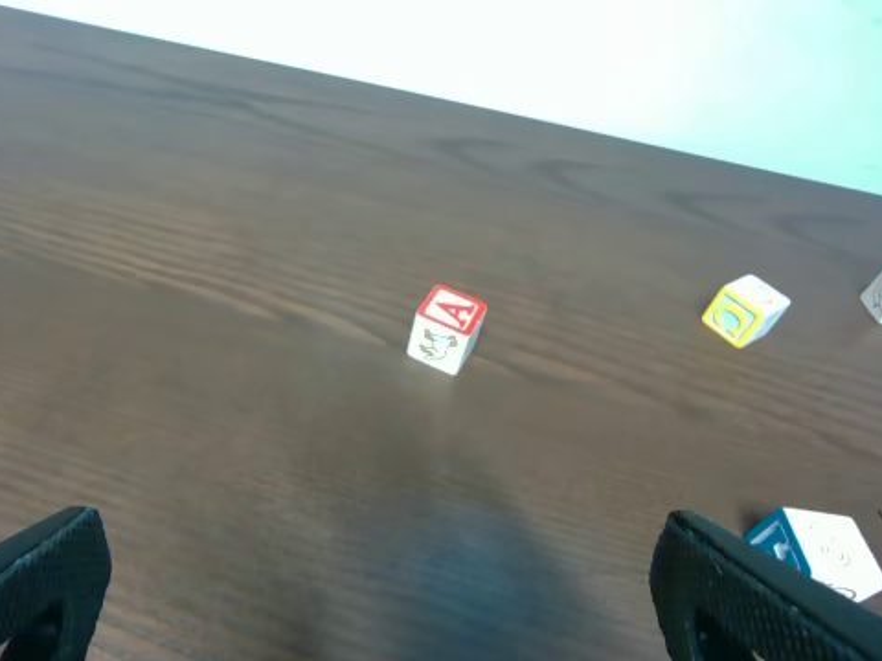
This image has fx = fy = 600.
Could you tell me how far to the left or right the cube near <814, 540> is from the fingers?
0.180 m right
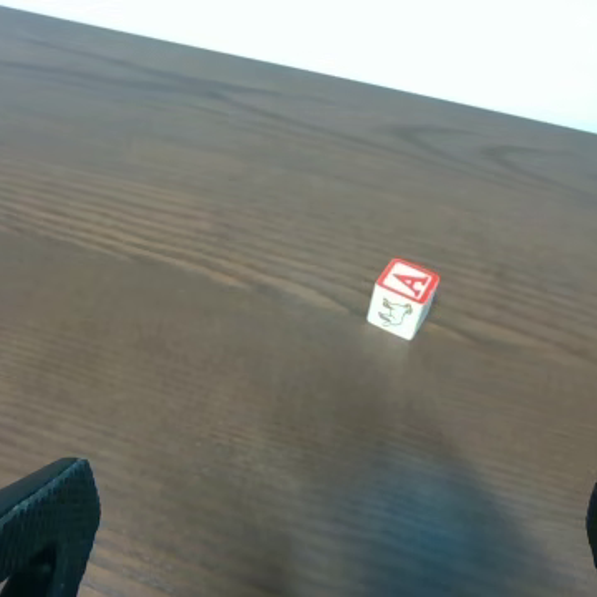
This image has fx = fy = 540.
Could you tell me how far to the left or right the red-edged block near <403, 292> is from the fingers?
0.037 m right
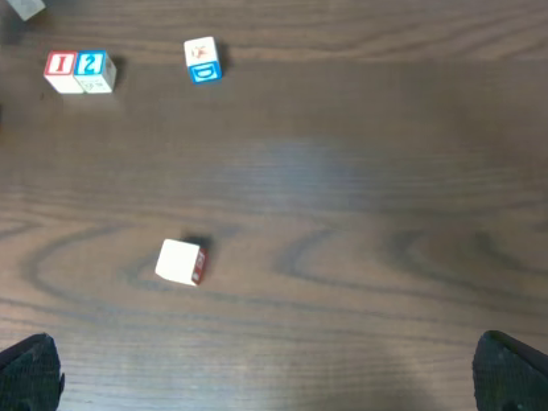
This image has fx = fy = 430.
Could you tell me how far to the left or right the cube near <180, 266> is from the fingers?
0.067 m left
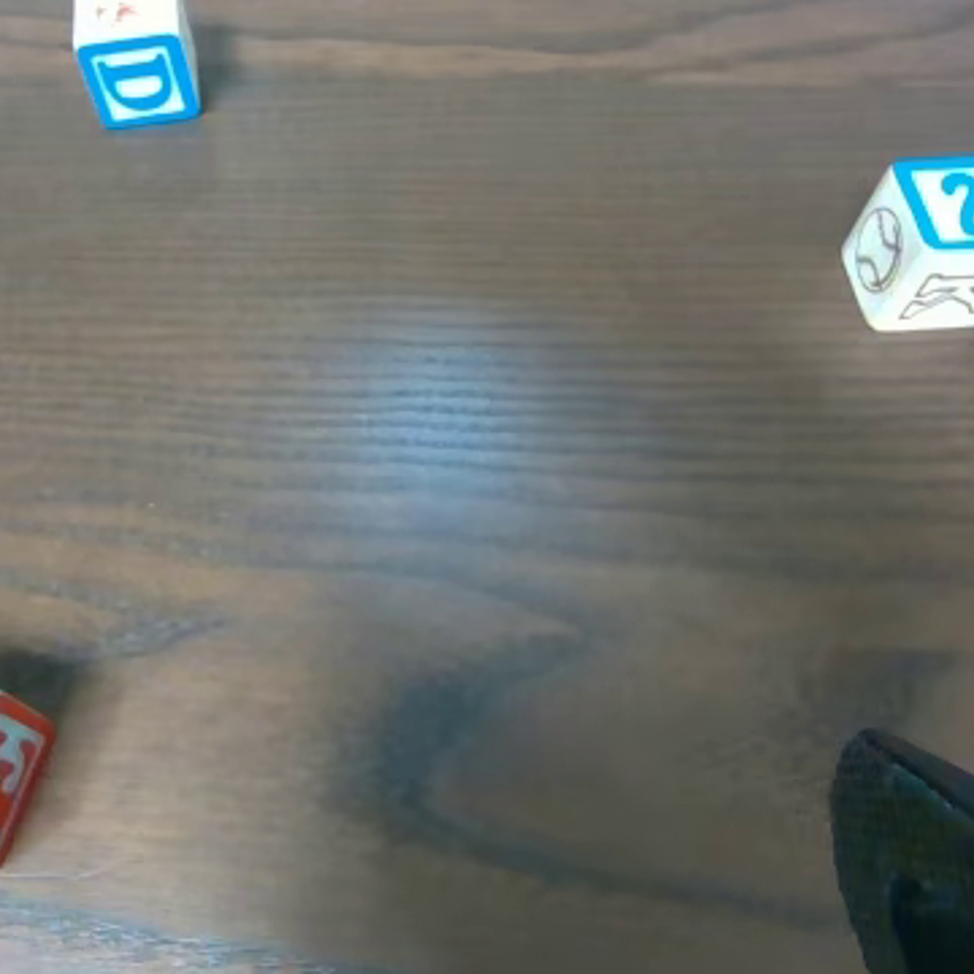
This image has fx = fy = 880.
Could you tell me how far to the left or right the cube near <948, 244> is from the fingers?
0.126 m right
